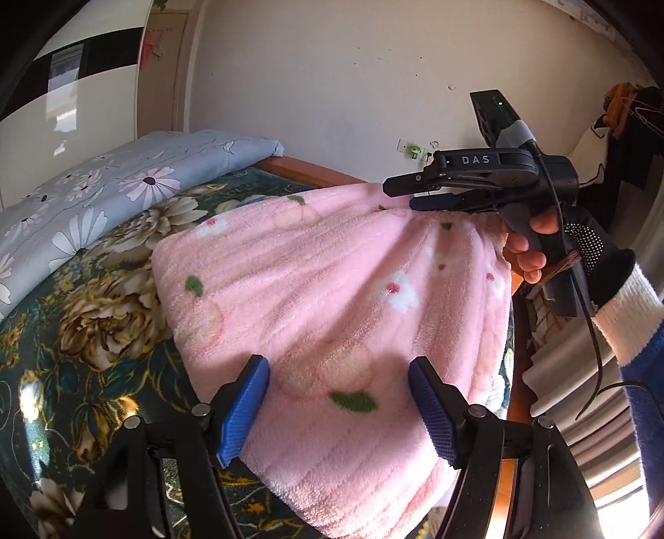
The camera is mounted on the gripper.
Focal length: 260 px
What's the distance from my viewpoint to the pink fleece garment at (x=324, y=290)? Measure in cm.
14 centimetres
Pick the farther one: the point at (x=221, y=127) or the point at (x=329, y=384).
the point at (x=221, y=127)
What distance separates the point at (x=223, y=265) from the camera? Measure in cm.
14 centimetres
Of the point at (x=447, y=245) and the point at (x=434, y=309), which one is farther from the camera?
the point at (x=447, y=245)
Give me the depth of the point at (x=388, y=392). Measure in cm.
10 centimetres
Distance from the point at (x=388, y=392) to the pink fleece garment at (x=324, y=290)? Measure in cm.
6 centimetres
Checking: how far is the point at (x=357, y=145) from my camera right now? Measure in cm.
150 centimetres
